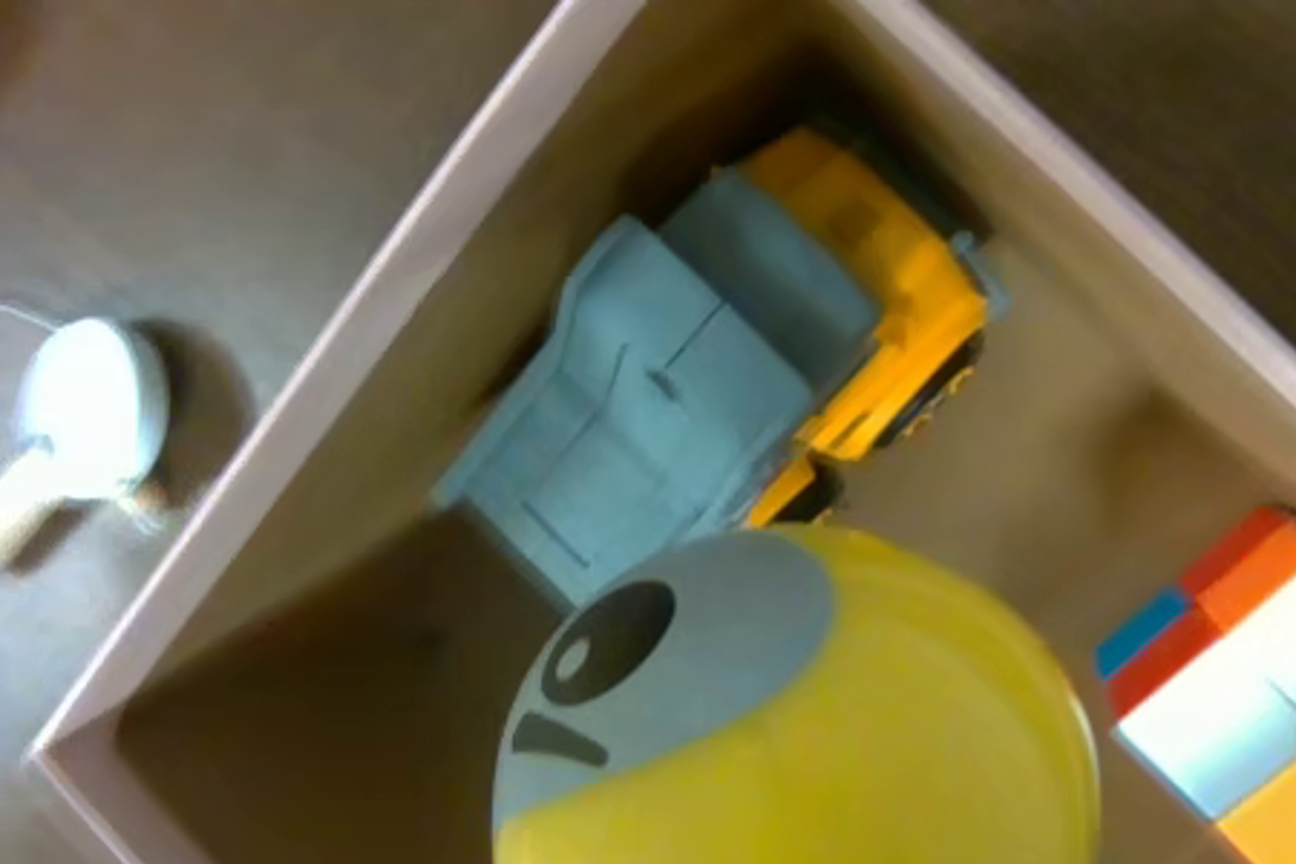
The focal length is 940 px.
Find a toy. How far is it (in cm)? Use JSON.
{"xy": [796, 816], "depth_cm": 5.6}
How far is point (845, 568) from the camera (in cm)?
7.2
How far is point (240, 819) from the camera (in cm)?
17.9
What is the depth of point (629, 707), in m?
0.066
